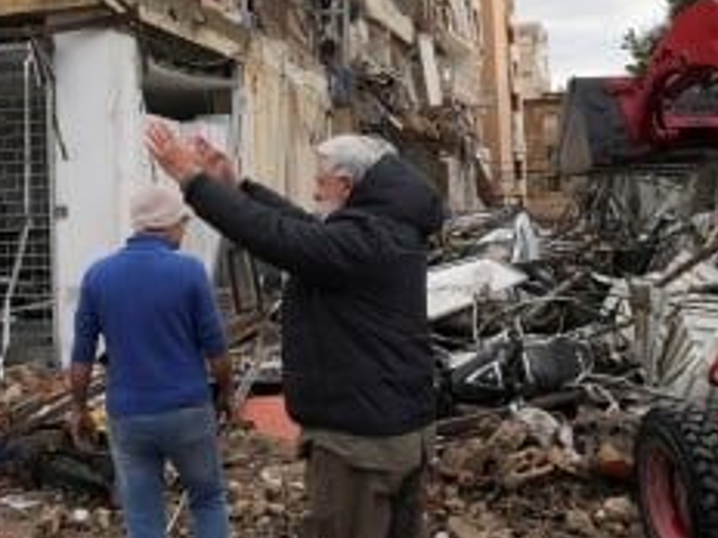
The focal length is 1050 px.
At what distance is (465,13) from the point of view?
42346 millimetres

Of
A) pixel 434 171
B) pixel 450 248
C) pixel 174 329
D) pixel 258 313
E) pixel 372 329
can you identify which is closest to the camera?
pixel 372 329

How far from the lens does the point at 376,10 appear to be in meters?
27.6

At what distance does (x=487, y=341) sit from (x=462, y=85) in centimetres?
3372

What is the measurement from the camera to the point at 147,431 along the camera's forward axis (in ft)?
11.9

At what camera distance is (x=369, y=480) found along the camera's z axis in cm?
284

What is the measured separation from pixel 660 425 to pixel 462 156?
2808cm

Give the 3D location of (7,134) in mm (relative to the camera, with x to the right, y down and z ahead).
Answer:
(-3413, -1311, 10280)

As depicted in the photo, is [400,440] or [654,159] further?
[654,159]

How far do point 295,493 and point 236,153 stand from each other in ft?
23.8

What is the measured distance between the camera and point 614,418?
22.4ft

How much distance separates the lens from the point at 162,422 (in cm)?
363

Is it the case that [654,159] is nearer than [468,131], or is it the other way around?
[654,159]

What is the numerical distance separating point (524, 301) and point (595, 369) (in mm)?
1416

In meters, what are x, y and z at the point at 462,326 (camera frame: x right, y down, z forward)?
(0.88, 0.49, 8.93)

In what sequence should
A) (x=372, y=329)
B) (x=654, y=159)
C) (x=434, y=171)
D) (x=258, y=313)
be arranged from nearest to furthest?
1. (x=372, y=329)
2. (x=654, y=159)
3. (x=258, y=313)
4. (x=434, y=171)

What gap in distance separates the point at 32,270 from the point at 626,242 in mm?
6299

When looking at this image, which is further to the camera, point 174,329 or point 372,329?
point 174,329

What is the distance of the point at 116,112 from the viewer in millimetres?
9693

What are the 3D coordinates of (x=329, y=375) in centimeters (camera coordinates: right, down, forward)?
(-8, 29, 285)

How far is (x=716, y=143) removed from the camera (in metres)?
5.98

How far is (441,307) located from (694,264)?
2.10 m

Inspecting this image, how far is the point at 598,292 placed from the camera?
9.70m
